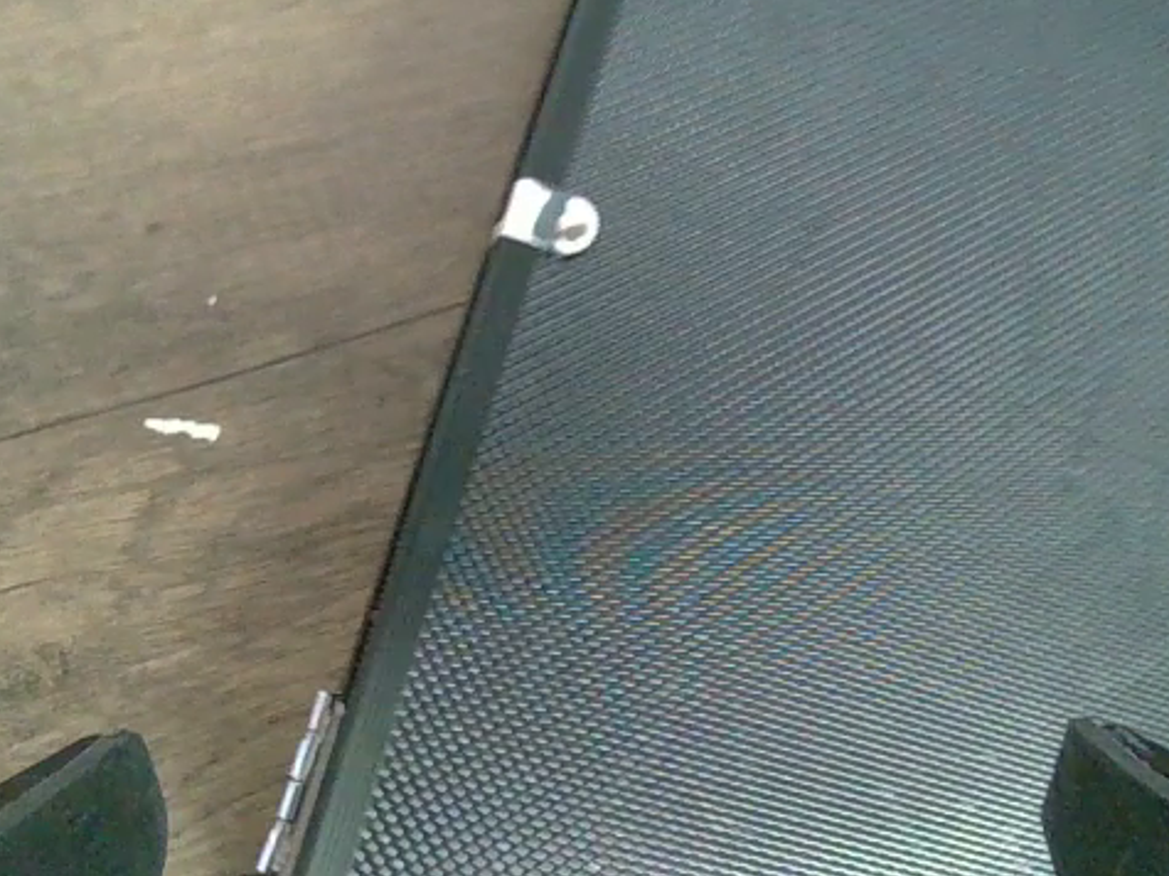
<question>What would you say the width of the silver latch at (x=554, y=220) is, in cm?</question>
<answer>1.1 centimetres</answer>
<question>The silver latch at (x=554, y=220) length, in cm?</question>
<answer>1.7 centimetres</answer>
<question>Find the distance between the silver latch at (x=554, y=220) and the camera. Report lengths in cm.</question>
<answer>17.5 centimetres</answer>
